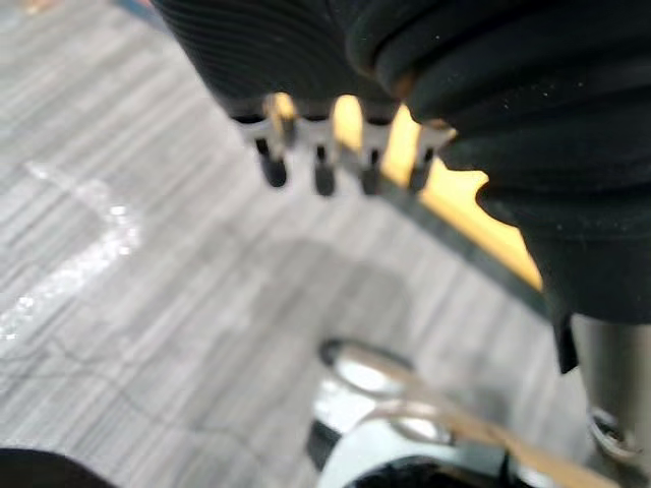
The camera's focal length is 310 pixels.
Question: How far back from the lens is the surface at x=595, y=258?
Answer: approximately 8.6 centimetres

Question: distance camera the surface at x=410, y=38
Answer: approximately 6.7 centimetres

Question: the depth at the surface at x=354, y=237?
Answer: approximately 60.2 centimetres

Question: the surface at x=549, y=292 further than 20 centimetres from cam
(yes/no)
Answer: no

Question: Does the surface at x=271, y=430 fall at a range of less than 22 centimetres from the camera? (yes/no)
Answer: no

